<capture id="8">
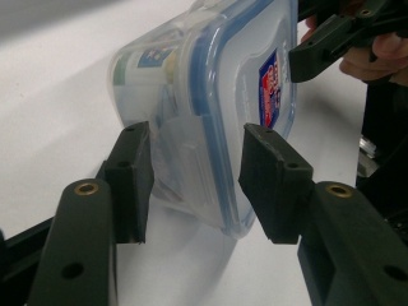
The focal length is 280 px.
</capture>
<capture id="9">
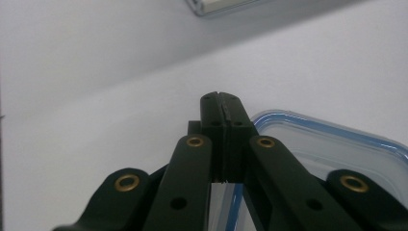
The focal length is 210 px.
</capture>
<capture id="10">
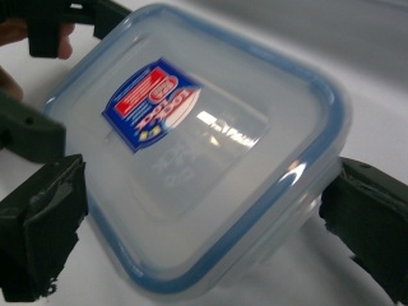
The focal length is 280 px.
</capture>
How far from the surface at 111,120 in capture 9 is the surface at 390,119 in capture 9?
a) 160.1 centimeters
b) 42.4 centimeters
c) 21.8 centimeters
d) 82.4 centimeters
c
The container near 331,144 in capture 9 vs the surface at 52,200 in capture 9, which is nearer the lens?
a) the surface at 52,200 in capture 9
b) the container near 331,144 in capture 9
a
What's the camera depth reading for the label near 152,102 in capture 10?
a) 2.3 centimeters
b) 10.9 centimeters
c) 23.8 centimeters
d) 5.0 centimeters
b
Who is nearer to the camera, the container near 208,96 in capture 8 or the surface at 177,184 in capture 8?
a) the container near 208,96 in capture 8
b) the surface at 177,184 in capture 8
a
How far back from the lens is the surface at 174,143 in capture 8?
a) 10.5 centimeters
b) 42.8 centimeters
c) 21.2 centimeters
a
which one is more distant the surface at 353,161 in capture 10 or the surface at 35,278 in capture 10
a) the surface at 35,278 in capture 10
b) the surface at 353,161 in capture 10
b
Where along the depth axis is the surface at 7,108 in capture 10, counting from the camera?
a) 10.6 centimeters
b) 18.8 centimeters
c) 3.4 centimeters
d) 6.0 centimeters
a
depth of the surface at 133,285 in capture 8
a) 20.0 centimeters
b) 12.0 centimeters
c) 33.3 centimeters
b
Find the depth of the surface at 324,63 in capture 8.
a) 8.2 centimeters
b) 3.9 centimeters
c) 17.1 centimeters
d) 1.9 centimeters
c
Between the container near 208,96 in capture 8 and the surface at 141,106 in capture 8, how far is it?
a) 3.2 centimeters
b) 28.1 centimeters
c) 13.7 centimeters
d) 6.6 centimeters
a
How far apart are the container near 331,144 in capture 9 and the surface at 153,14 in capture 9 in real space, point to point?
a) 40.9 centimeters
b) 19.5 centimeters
b
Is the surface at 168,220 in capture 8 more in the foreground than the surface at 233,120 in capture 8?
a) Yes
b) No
b
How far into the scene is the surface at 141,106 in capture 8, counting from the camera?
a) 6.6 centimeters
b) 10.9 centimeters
b
